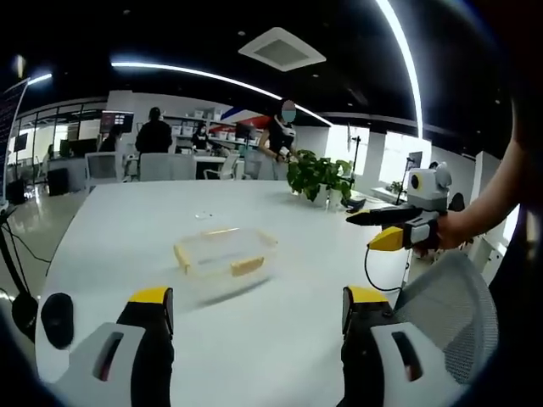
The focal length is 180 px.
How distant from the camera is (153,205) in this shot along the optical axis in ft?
1.95

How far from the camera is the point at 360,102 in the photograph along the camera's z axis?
3.86 m

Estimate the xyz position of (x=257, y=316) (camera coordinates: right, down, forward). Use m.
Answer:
(-0.013, 0.174, 0.243)

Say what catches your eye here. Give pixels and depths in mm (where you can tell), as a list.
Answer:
- grey mesh chair (446, 309)
- clear plastic food container (223, 253)
- potted plant (319, 175): 858 mm
- white table (110, 220)

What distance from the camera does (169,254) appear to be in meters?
0.35

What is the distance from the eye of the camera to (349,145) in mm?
2221

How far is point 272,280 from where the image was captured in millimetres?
341

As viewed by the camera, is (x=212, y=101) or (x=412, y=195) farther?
(x=212, y=101)

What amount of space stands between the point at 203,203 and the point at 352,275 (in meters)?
0.61

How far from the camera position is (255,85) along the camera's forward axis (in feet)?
13.45

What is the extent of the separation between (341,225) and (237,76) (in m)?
4.48

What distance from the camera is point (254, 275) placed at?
0.35 m

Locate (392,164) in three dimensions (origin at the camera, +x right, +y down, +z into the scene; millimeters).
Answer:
(4155, -1355, 4740)

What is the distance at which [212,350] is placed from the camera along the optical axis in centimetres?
16.9

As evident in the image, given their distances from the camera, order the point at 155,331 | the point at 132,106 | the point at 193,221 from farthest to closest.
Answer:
1. the point at 132,106
2. the point at 193,221
3. the point at 155,331

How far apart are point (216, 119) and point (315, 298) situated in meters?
6.42

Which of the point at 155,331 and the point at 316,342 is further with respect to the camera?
the point at 316,342

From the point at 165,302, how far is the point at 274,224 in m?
0.56
